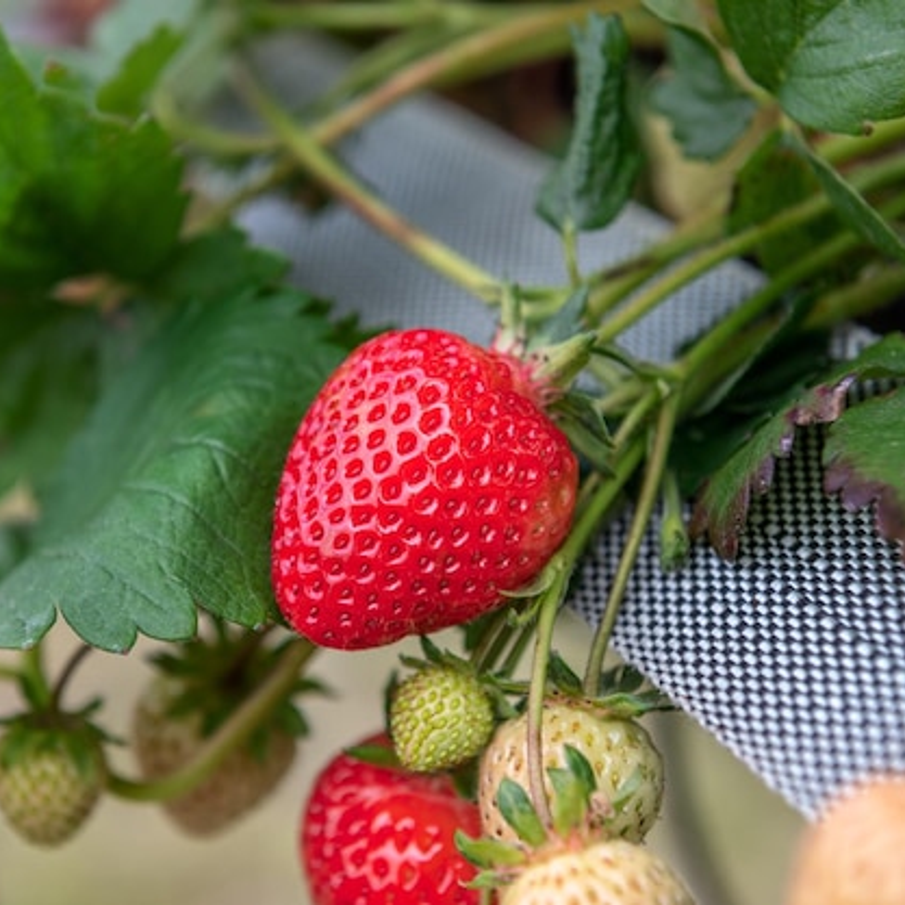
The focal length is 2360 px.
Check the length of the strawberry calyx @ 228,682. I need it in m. 0.022 meters
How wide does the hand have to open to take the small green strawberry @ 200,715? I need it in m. 0.022 meters
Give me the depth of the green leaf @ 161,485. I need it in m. 0.262 meters
